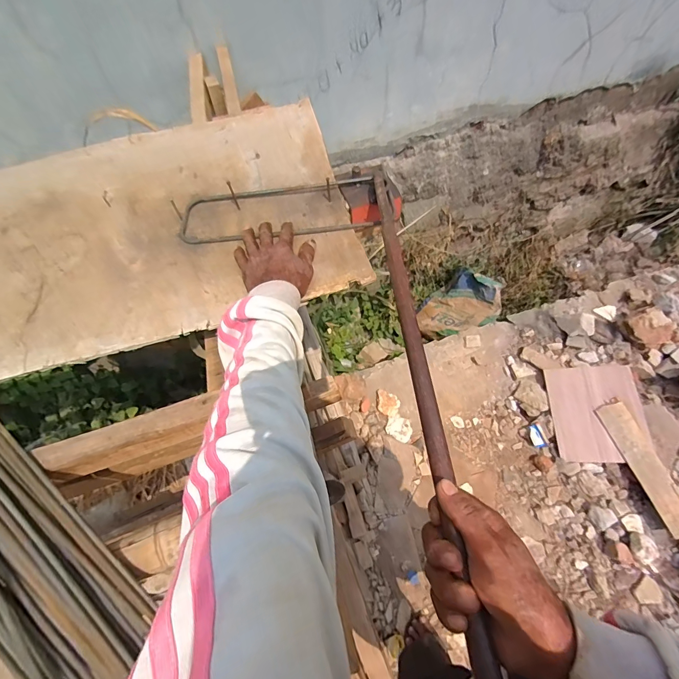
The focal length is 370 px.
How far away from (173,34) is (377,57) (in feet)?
2.12

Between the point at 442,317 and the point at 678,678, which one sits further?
the point at 442,317

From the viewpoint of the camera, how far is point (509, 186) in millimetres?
1802

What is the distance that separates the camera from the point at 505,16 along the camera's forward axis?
49.38 inches

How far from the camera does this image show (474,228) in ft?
6.17

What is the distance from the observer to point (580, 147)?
174.6 centimetres

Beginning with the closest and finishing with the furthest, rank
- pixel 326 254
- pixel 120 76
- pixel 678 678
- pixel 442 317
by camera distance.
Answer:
pixel 678 678 → pixel 326 254 → pixel 120 76 → pixel 442 317

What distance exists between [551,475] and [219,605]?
1.40m

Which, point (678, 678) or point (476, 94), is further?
point (476, 94)

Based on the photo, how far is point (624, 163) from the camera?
6.136 feet

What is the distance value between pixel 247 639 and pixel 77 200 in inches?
29.37

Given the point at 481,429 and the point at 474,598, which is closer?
the point at 474,598

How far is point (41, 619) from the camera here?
361 millimetres

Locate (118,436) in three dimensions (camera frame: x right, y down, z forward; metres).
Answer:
(-0.271, 0.119, 0.450)

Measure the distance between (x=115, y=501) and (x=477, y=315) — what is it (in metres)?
1.81

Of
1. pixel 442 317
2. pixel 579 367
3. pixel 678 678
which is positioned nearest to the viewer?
pixel 678 678

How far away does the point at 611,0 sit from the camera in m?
1.29

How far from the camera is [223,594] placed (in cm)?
19.5

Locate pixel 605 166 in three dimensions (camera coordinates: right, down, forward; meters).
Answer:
(1.348, -0.877, 1.859)

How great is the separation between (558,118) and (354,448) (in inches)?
67.04

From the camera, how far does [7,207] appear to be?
657 mm

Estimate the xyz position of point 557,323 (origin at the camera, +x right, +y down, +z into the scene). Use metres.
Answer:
(0.925, -0.068, 1.561)

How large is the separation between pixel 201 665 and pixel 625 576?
1447 millimetres
